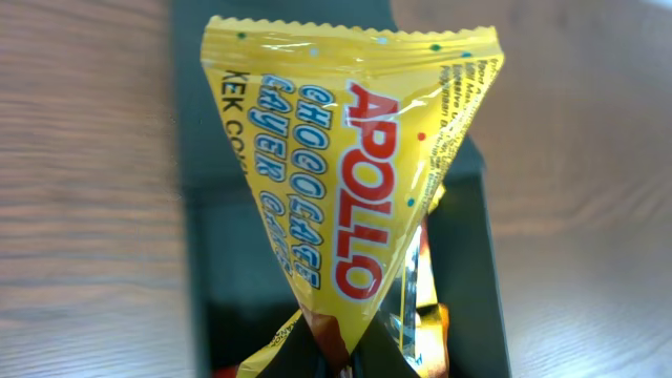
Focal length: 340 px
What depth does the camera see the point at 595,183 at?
17.0 inches
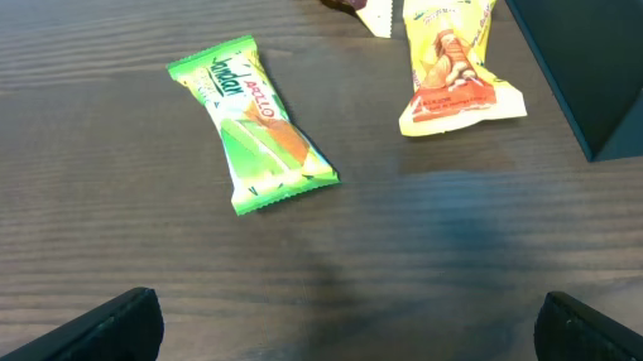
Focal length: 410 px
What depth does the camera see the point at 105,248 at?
9.2 inches
